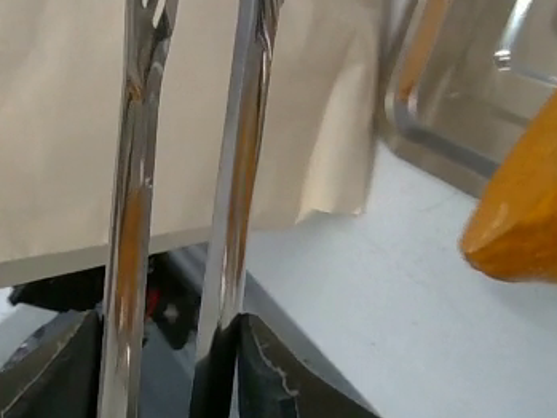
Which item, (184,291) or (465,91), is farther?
(184,291)

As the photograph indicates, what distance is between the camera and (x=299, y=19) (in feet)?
1.125

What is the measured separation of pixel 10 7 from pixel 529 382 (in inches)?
12.22

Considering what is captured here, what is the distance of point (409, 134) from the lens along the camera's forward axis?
1.298ft

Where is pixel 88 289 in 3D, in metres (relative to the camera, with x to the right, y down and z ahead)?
(-0.183, 0.077, 0.581)

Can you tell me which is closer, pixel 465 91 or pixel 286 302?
pixel 465 91

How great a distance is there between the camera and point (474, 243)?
10.36 inches

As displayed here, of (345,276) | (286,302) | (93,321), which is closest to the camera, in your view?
(93,321)

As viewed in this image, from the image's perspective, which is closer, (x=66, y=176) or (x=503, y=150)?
(x=66, y=176)

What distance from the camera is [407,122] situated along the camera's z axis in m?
0.398

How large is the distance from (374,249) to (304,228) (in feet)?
0.232

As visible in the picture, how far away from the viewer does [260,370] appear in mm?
105

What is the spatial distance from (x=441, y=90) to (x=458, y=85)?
0.011 meters

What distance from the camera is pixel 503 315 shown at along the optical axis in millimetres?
351

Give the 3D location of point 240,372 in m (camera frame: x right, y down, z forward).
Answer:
(-0.008, 0.035, 0.133)

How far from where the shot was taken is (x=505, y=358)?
0.349 m

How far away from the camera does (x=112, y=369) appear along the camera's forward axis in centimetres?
13.3

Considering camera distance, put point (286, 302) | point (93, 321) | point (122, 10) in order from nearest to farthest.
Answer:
point (93, 321) < point (122, 10) < point (286, 302)

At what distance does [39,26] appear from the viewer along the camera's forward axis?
26.3cm

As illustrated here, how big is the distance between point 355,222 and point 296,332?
10.3 centimetres

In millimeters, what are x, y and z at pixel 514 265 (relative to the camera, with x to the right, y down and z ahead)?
(90, 22, 252)

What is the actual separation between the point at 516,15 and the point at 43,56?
242 mm

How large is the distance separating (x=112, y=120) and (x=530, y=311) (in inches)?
9.24
